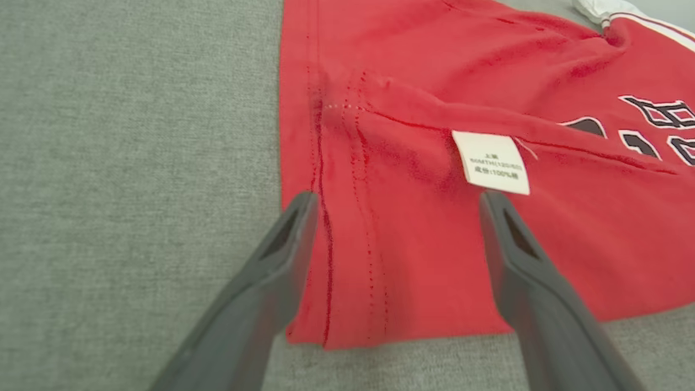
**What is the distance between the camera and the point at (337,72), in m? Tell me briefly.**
The point at (337,72) is at a depth of 0.174 metres.

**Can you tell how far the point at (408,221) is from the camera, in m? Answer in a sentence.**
By my estimate, the point at (408,221) is 0.150 metres from the camera.

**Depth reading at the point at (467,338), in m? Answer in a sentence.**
The z-distance from the camera to the point at (467,338) is 0.139 metres.

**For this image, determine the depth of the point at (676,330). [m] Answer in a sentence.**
The estimated depth of the point at (676,330) from the camera is 0.162 metres.

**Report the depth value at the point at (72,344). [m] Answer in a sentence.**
Measured from the camera, the point at (72,344) is 0.116 metres away.

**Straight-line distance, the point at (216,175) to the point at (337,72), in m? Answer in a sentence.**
The point at (216,175) and the point at (337,72) sit about 0.067 metres from each other.

